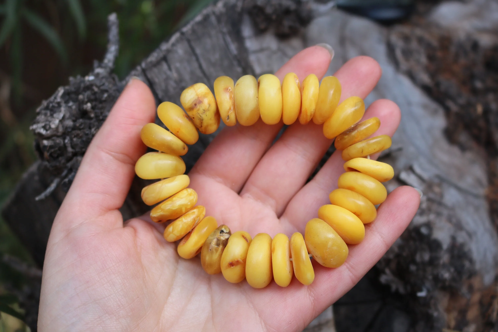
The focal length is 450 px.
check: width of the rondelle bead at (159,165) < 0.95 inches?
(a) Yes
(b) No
a

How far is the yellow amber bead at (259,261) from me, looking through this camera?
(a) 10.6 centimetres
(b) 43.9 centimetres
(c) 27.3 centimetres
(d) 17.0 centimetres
d

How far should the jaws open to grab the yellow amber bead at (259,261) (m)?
0.010 metres

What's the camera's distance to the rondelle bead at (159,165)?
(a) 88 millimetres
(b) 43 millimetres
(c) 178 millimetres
c

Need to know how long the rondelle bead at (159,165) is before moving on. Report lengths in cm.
2.0 centimetres

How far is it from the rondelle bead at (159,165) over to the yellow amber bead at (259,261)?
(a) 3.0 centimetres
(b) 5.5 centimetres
b

